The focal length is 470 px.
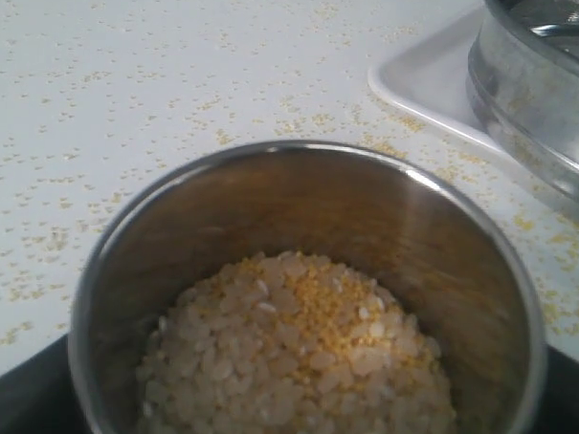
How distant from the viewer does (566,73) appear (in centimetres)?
16.0

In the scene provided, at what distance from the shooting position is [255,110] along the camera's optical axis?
23.8cm

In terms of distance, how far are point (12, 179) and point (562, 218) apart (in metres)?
0.22

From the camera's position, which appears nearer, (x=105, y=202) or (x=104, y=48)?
(x=105, y=202)

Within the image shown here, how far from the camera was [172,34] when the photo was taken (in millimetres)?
291

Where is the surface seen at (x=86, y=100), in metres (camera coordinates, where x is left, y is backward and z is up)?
(0.102, -0.237, 0.059)

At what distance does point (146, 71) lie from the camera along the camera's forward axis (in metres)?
0.26

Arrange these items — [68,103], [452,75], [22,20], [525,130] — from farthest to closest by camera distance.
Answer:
[22,20] > [452,75] > [68,103] > [525,130]

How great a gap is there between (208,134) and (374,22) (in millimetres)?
162

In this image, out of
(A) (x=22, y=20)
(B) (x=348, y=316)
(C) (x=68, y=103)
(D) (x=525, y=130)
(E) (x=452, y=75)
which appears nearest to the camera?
(B) (x=348, y=316)

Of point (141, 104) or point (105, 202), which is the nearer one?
point (105, 202)

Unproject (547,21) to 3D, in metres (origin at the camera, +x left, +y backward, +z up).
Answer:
(-0.155, -0.281, 0.117)

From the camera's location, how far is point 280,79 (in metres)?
0.26

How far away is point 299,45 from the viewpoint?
0.944 feet

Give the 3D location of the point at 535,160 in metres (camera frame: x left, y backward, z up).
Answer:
(-0.095, -0.184, 0.022)

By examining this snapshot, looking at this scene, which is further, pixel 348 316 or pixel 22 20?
pixel 22 20

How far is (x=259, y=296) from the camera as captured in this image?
108 mm

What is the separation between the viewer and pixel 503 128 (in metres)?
0.19

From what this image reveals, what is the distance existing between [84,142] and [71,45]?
99 mm

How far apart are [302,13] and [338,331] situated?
0.27 meters

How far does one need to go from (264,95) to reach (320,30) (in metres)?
0.09

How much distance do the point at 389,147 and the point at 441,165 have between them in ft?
0.08

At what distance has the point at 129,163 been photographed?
20.4 cm
